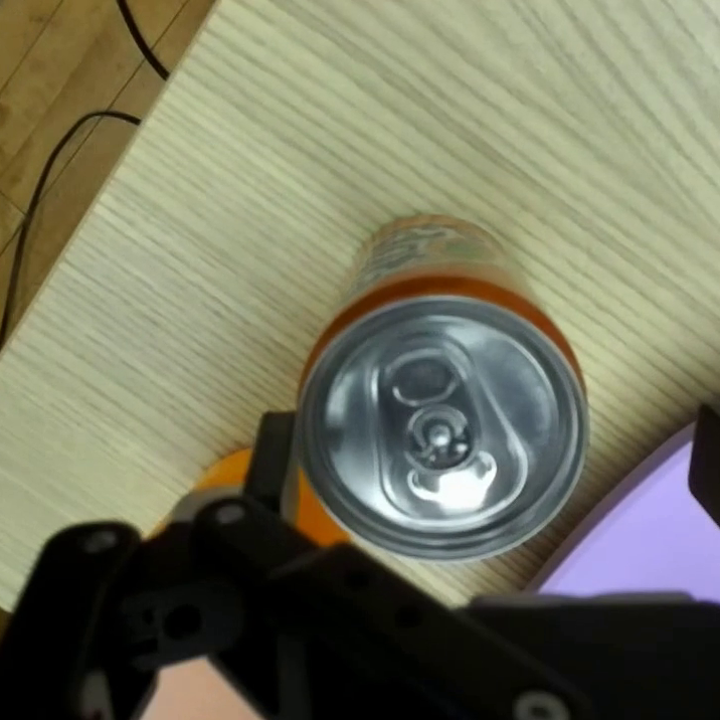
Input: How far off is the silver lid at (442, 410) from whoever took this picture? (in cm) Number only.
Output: 14.0
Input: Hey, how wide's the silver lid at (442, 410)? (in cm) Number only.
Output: 5.5
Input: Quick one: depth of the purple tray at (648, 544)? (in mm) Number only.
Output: 251
